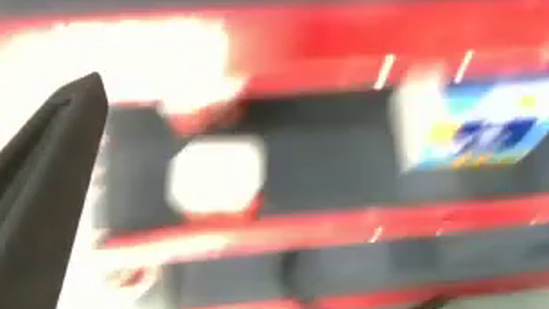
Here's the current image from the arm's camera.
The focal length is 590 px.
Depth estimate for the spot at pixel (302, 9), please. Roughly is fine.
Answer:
29 cm.
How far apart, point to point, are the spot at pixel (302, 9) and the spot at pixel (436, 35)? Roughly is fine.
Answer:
7 cm.
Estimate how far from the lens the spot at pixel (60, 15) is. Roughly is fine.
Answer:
30 cm.
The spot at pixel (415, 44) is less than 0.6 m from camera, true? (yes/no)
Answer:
Yes.
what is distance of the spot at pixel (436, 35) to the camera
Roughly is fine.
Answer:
29 cm.
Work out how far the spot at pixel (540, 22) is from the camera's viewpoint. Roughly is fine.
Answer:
29 cm.
